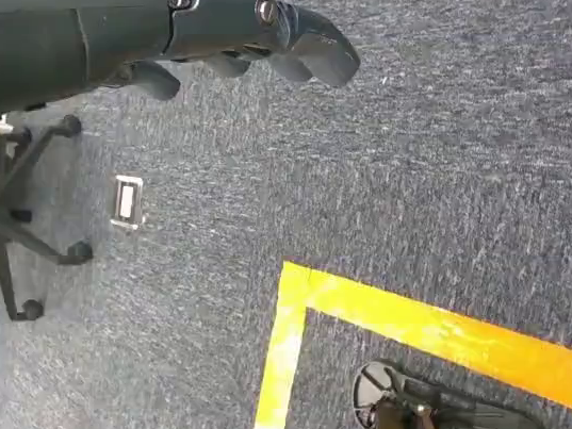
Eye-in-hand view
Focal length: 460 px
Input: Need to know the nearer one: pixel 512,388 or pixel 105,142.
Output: pixel 512,388
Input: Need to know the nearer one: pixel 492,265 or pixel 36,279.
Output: pixel 492,265
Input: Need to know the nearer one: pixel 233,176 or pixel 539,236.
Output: pixel 539,236
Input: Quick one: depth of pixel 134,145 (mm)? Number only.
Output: 689
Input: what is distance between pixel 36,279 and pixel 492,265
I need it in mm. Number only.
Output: 774
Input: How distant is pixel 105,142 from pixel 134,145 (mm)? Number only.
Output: 75
